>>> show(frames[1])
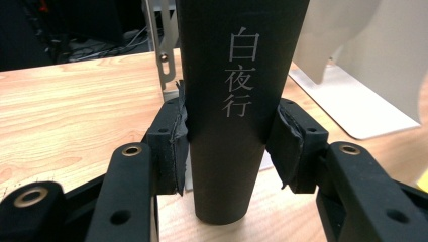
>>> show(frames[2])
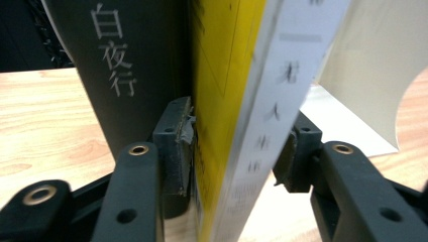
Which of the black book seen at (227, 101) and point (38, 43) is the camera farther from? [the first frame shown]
point (38, 43)
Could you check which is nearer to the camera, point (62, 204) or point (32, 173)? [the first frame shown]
point (62, 204)
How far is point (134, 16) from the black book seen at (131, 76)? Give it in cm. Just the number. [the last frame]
2.2
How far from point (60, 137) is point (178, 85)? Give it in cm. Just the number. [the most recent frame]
18.3
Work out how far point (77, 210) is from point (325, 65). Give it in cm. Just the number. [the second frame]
32.1
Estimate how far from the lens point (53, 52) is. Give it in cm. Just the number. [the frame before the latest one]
137.7
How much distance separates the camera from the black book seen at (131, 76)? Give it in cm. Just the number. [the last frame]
8.3
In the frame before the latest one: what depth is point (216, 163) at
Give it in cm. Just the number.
10.5
